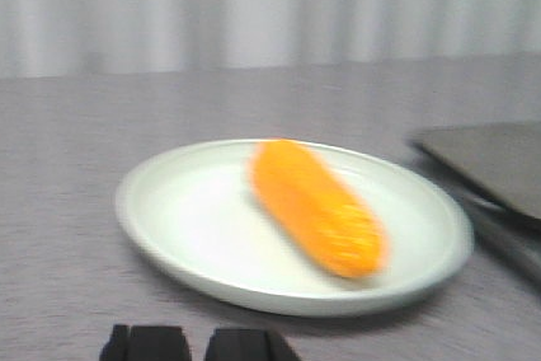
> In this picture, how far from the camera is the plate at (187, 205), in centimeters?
about 41.0cm
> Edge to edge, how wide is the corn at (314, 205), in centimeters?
about 4.3cm
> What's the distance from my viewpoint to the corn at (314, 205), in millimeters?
about 343mm
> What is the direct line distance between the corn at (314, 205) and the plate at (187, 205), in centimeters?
about 9.8cm
